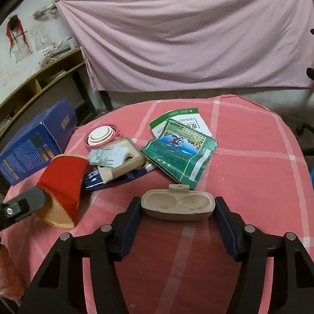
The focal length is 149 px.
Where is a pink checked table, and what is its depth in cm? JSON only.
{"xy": [250, 174], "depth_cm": 13.1}
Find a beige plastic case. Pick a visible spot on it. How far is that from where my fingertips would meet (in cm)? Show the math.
Where the fingertips would meet: pixel (177, 201), depth ~ 12.9 cm
Beige plastic case: pixel (177, 204), depth ~ 10.7 cm
Ahead = object depth - fingertip depth = 10.7 - 12.9 = -2.2 cm
Right of the fingertips ~ 0.0 cm
Down from the fingertips ~ -0.4 cm
Straight-line distance = sqrt(ahead**2 + right**2 + down**2) = sqrt((-2.2)**2 + 0.0**2 + (-0.4)**2) = 2.2 cm
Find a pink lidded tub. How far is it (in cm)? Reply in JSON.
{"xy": [100, 137], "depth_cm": 18.7}
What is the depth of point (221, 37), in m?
0.59
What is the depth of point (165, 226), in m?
0.11
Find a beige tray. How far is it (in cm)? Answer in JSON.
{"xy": [133, 162], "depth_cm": 14.0}
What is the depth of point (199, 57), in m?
0.72
